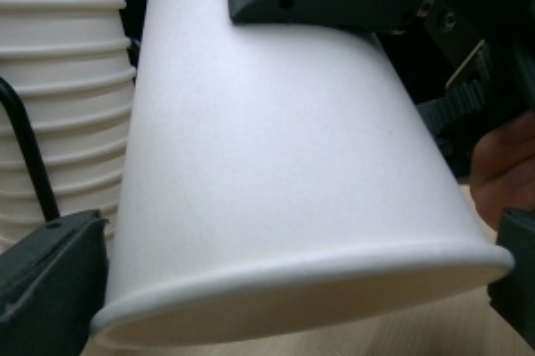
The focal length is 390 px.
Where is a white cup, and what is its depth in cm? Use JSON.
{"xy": [297, 226], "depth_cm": 5.7}
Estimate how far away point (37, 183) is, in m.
0.163
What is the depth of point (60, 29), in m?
0.153
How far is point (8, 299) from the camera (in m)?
0.065
